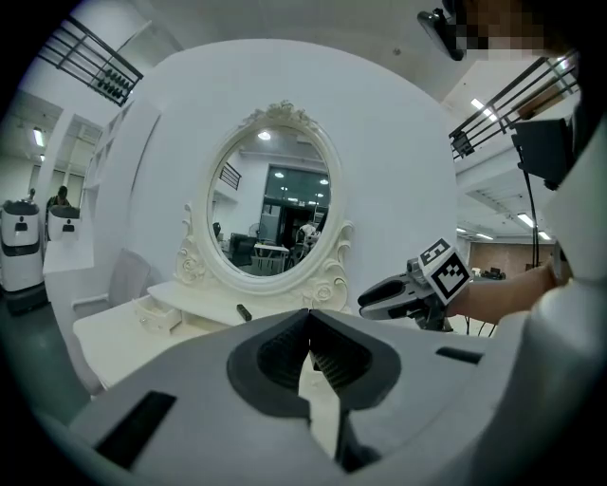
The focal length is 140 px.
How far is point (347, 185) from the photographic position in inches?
19.10

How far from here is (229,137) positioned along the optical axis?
0.44 metres

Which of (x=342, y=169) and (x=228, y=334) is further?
(x=342, y=169)

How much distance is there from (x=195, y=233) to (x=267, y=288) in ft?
1.10

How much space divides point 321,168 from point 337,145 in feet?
0.42

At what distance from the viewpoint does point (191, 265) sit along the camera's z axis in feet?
1.48

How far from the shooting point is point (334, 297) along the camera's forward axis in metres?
0.45

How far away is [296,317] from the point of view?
9.1cm

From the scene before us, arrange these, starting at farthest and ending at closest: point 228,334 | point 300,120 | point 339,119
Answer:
point 339,119 → point 300,120 → point 228,334

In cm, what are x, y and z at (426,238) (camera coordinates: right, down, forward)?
(48.6, -1.0, 47.3)

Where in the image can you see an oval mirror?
[269,205]

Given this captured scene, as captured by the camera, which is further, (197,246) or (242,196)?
(242,196)

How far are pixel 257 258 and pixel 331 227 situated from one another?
0.29 meters

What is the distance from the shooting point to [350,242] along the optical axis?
488 mm

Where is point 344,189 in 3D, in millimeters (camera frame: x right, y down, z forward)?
(128, -167, 436)

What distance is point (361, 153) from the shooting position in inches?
18.91

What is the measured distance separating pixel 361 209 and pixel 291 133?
39.6cm

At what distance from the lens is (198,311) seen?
0.35 metres
